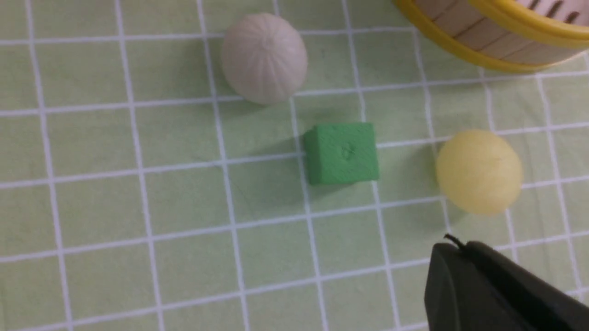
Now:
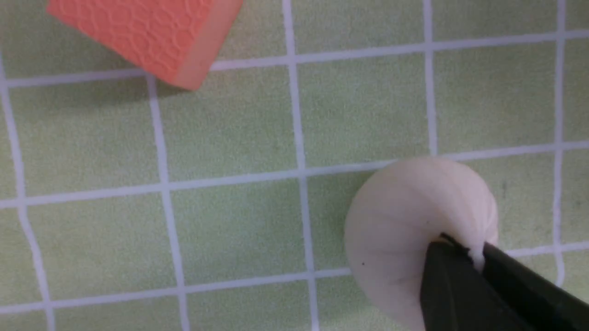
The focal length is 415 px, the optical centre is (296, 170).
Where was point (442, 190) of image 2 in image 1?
[281, 26]
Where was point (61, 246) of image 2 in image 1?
[56, 72]
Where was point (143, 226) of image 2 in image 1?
[110, 63]
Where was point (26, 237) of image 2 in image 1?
[33, 66]
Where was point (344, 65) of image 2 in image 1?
out of view
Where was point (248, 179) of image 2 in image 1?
[176, 39]
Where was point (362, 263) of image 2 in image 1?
[243, 76]
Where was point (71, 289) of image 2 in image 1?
[60, 100]
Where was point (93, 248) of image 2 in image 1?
[77, 74]
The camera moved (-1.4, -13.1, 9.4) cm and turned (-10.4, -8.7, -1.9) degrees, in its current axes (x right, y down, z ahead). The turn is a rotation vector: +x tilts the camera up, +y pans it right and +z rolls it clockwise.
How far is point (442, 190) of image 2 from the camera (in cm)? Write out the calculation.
Same point in image 1: (281, 26)
Lens distortion: small
With the camera's turn undone = (281, 26) rotated by (10.4, 8.7, 1.9) degrees = (352, -66)
Shift in y = -66 - 190 = -256 px
Pixels from centre = -66 - 170 = -236 px
Depth = (focal length × move down - pixels from centre × move ahead) / shift = (415 × (-13.1) - (-236) × 9.4) / (-256) = (-5436.5 - (-2218.4)) / (-256) = -3218.1 / (-256) = 12.6 cm
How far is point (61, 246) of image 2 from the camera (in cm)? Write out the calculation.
Same point in image 1: (56, 72)
Lens distortion: small
With the camera's turn undone = (56, 72) rotated by (10.4, 8.7, 1.9) degrees = (127, -9)
Shift in y = -9 - 246 = -255 px
Pixels from centre = -9 - 170 = -179 px
Depth = (focal length × move down - pixels from centre × move ahead) / shift = (415 × (-13.1) - (-179) × 9.4) / (-255) = (-5436.5 - (-1682.6)) / (-255) = -3753.9 / (-255) = 14.7 cm
